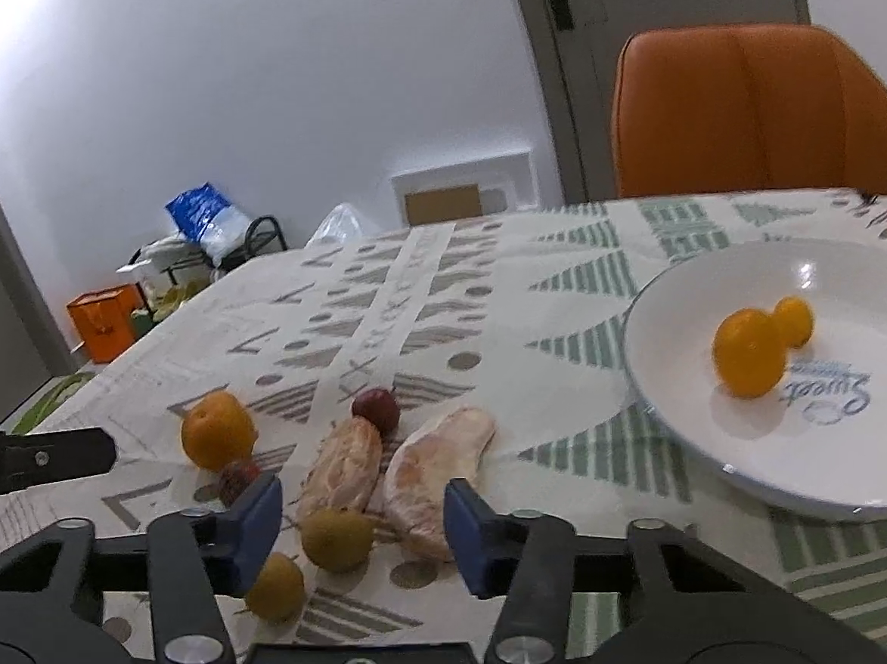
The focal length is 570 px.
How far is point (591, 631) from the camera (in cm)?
14.1
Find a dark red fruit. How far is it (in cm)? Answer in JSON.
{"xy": [376, 404], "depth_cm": 28.3}
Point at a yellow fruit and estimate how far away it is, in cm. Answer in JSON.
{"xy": [750, 353], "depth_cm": 20.0}
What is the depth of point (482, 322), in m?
0.341
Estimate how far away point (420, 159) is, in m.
1.709
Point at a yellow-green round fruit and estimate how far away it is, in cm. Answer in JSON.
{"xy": [338, 538], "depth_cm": 20.9}
